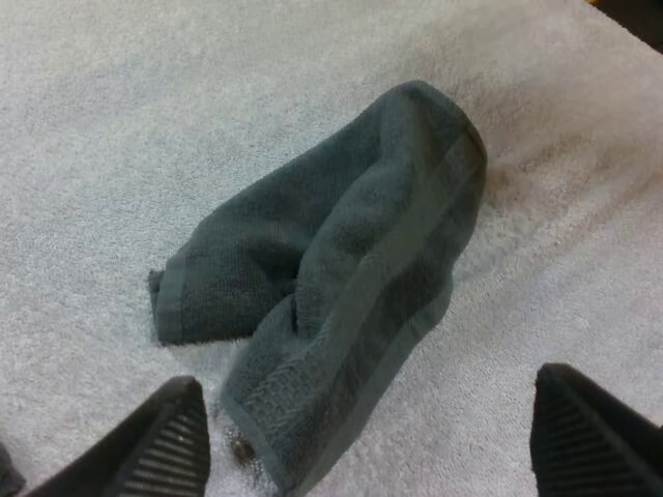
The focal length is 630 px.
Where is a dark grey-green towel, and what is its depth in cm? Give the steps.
Location: (305, 251)
Opposite edges: (270, 174), (411, 350)
Span in pixels = sqrt((411 - 270)^2 + (350 - 174)^2) = 226 px
Physical span: about 15.7 cm
Depth = focal length * physical span / span in pixels = 630 * 15.7 / 226 = 43.8 cm
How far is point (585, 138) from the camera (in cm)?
54.0
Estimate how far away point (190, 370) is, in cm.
36.1
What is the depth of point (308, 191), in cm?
43.9
